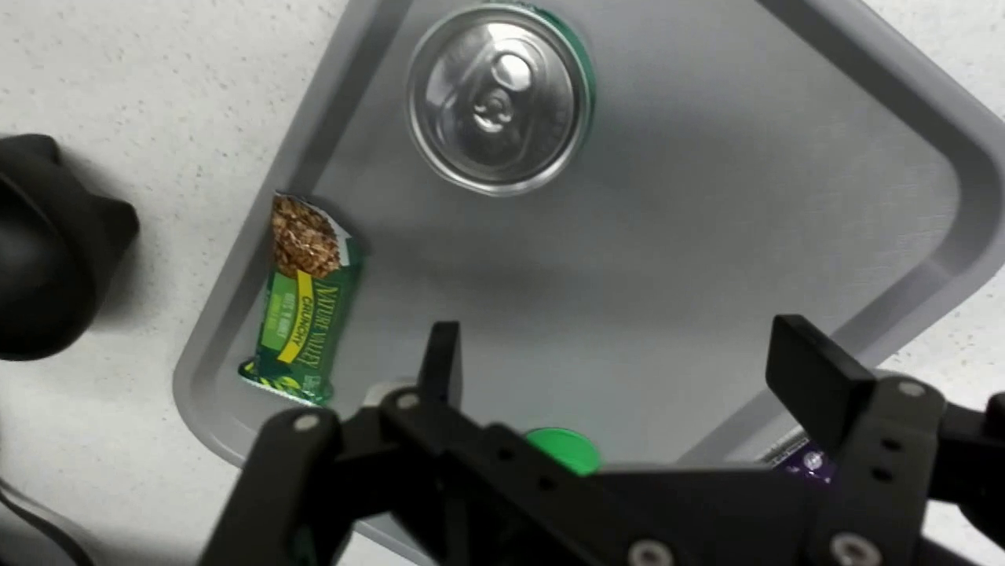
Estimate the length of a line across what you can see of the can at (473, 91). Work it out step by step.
True size ≈ 5.3 cm
Opposite edges: (408, 78), (591, 117)
Size in the image = √((591 - 408)² + (117 - 78)²) = 187 px
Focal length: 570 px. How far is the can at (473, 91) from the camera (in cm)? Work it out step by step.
Depth = focal length × true size / size in the image = 570 × 5.3 / 187 = 16.2 cm
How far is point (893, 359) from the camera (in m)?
0.306
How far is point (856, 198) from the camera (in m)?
0.267
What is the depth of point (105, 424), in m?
0.409
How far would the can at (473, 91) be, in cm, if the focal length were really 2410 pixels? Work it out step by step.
Depth = focal length × true size / size in the image = 2410 × 5.3 / 187 = 68.3 cm
